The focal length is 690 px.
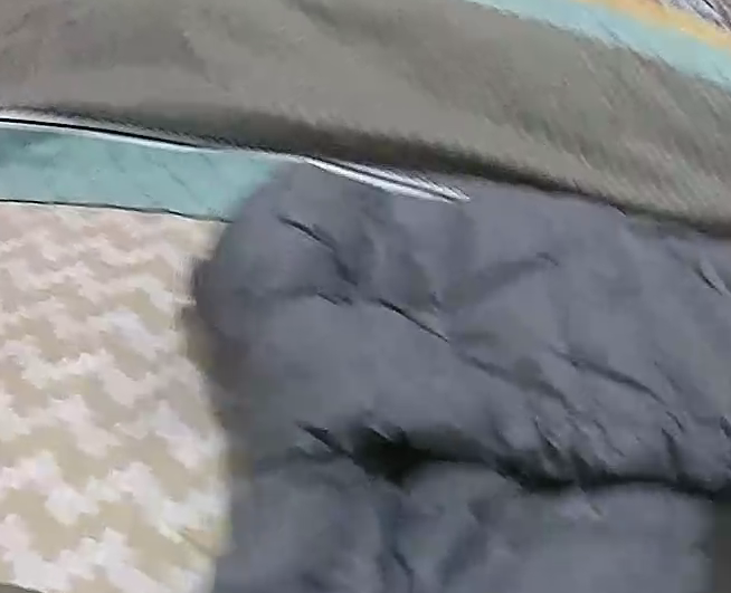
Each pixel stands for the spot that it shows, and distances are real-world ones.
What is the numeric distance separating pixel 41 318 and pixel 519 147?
369 mm

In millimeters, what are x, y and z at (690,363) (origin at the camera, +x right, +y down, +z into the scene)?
(135, 23, 264)

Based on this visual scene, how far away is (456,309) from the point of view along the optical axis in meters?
0.267

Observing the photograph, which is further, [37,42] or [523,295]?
[37,42]

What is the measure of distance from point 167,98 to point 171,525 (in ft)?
1.191

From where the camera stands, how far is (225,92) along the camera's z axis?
49.9cm

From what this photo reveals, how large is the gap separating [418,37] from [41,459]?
1.458 ft

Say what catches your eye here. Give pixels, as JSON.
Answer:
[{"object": "grey quilted puffer jacket", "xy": [600, 392]}]

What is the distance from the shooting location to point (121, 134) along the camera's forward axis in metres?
0.482

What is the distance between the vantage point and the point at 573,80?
54.9 centimetres

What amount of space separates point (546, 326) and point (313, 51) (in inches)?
14.00

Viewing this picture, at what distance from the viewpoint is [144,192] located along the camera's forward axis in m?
0.441

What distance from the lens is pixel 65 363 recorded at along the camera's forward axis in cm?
29.3

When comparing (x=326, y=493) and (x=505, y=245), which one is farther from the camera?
(x=505, y=245)

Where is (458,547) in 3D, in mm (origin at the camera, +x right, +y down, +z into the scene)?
(33, 88, 228)

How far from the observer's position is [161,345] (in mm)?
312

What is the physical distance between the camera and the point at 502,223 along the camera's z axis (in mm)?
288

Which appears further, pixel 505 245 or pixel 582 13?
pixel 582 13
